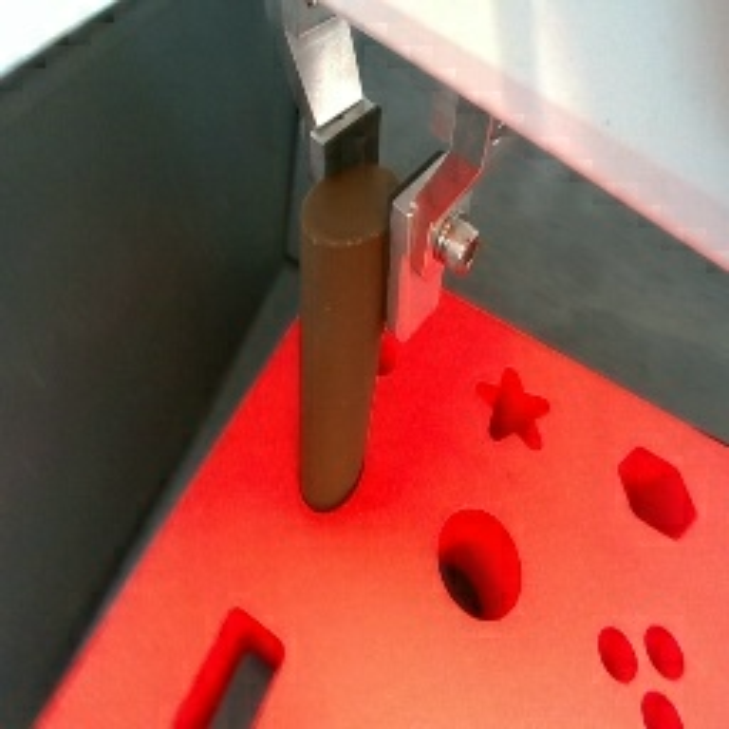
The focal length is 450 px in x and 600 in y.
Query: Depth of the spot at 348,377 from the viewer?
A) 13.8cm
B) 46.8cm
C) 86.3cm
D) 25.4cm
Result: A) 13.8cm
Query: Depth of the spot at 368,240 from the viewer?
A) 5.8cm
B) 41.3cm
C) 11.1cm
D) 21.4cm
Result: C) 11.1cm
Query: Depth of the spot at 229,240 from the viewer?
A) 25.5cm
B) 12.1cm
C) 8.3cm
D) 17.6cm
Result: A) 25.5cm
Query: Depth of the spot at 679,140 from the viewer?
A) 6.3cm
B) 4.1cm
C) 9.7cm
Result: A) 6.3cm
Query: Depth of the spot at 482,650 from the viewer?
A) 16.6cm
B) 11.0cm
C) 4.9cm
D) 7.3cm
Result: A) 16.6cm
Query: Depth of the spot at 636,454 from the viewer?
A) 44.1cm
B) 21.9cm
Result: B) 21.9cm
